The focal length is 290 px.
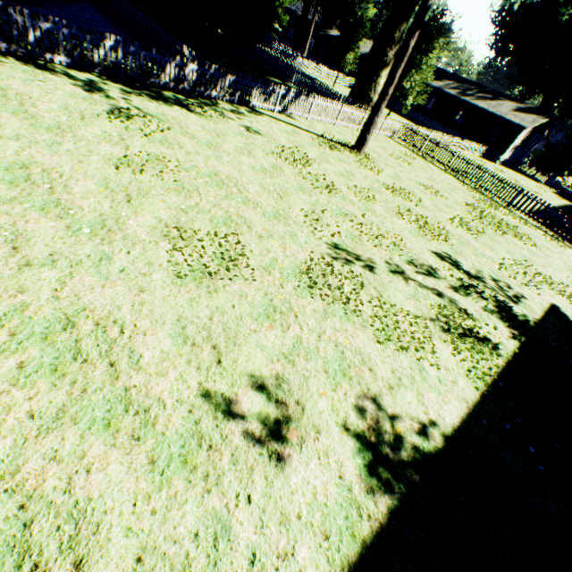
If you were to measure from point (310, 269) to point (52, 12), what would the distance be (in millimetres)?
20793

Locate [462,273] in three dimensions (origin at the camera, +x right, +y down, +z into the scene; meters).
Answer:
(5.40, -0.37, 8.74)

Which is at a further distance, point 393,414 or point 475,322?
point 475,322

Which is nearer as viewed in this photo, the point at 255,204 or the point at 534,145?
the point at 255,204

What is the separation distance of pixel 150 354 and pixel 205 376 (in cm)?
75

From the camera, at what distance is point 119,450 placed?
2.86 m

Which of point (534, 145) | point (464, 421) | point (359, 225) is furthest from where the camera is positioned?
point (534, 145)

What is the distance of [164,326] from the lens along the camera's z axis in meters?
4.02

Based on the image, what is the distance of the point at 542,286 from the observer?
10.3 meters

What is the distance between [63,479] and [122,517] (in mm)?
646

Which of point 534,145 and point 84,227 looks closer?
point 84,227

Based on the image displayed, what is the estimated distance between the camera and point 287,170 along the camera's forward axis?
32.9ft

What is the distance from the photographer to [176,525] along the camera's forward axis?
261 centimetres

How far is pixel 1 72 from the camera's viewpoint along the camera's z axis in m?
7.98

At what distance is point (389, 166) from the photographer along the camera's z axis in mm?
15695

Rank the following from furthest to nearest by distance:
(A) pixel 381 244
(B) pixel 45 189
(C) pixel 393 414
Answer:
(A) pixel 381 244 > (B) pixel 45 189 > (C) pixel 393 414

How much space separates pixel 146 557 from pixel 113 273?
3.48m

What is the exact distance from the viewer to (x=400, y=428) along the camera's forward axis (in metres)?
4.12

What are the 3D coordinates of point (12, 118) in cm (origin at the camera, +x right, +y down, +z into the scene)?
(-624, -382, 651)

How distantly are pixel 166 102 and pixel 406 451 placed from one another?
1315 centimetres

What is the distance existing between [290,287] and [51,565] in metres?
4.39

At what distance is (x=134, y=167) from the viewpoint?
677 centimetres

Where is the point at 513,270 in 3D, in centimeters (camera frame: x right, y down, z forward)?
(828, -57, 1041)
